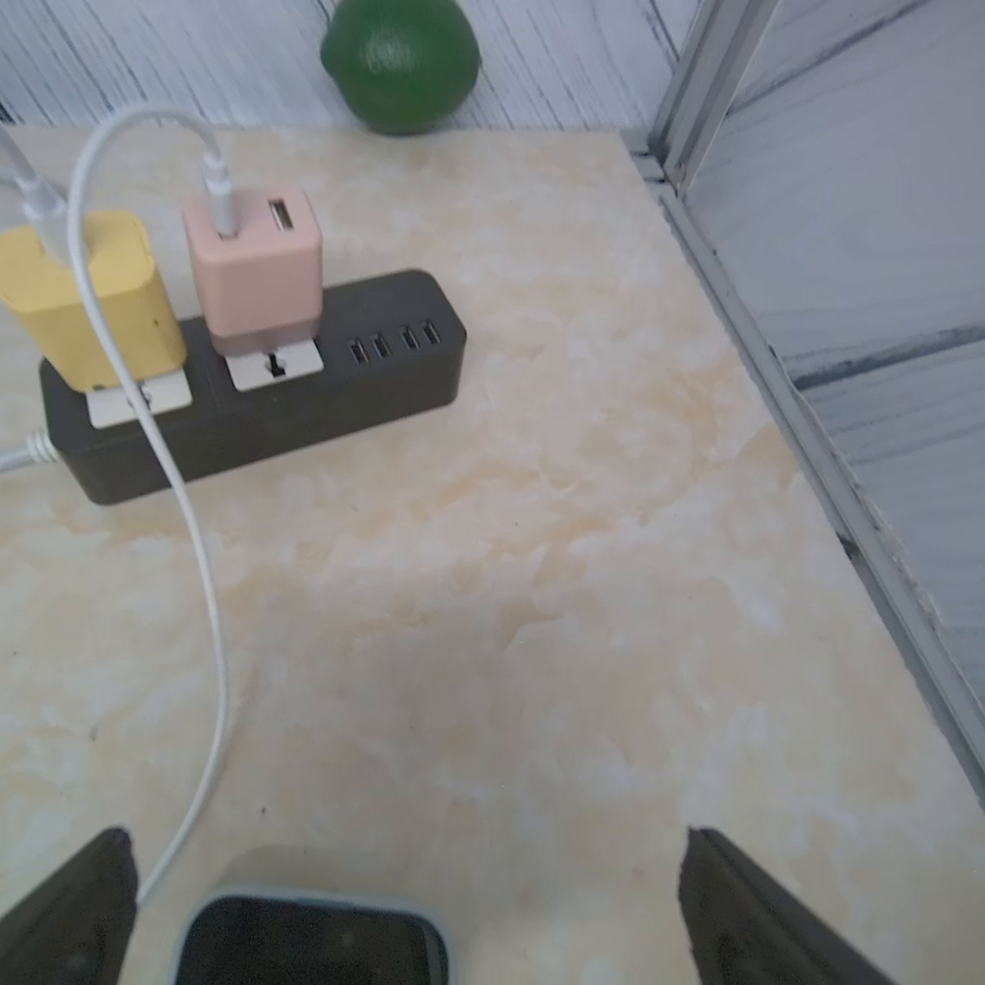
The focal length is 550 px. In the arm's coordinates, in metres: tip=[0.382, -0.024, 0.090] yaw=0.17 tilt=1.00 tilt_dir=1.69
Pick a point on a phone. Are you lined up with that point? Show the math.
Phone: pixel (265, 935)
Going straight down, the gripper lands at: (394, 852)
Gap right in the image ≈ -0.034 m
Gap up in the image ≈ -0.019 m
Image right, in the arm's axes = (cos(yaw), sin(yaw)) = (cos(0.17), sin(0.17)) = (0.986, 0.169)
Image up, in the arm's axes = (-sin(yaw), cos(yaw)) = (-0.169, 0.986)
Move = gap right * image right + gap up * image up = -0.034 * (0.986, 0.169) + (-0.019) * (-0.169, 0.986) = (-0.030, -0.024) m
New position = tip + move = (0.382, -0.024) + (-0.030, -0.024) = (0.352, -0.048) m
Distance to move = sqrt((-0.030)^2 + (-0.024)^2) = 0.038 m
Lined up (within 0.02 m)? 0.038 >= 0.02, so no
